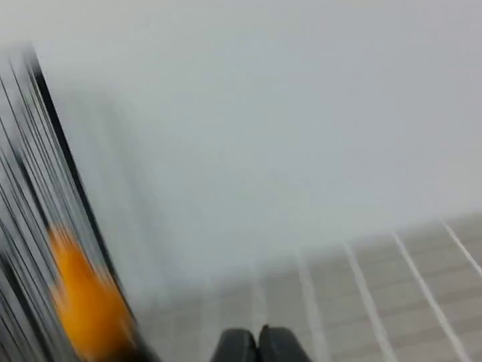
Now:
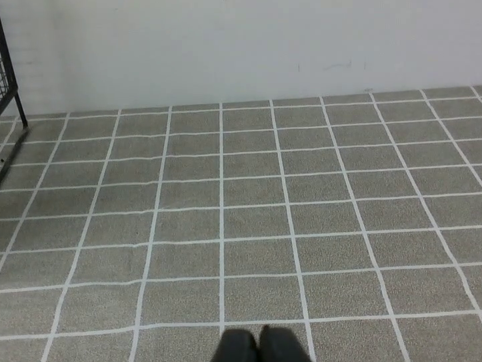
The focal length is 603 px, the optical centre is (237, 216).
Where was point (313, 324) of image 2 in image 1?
out of view
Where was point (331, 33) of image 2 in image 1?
[391, 173]
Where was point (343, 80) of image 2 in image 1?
[411, 212]
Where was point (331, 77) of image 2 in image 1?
[399, 212]
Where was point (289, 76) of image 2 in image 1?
[358, 218]
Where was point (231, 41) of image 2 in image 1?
[298, 197]
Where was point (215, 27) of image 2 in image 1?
[281, 187]
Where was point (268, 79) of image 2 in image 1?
[339, 224]
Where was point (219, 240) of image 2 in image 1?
out of view
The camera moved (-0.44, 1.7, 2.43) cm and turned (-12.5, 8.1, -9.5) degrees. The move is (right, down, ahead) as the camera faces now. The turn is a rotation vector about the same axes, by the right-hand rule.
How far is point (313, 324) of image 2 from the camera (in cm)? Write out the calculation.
Match in image 1: out of view, so can't triangulate
Depth ≈ 33.7 cm
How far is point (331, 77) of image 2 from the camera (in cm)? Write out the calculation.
Match in image 1: (399, 212)
Lens distortion: small
With the camera's turn undone = (399, 212) rotated by (12.5, -8.1, 9.5) degrees = (322, 100)
Shift in y = 100 − 77 = 23 px
Pixels from centre = 100 − 216 = -116 px
Depth = (focal length × move down − pixels from centre × move ahead) / shift = (603 × 1.7 − (-116) × 2.43) / 23 = (1025.1 − (-281.88)) / 23 = 1306.98 / 23 = 56.8 cm
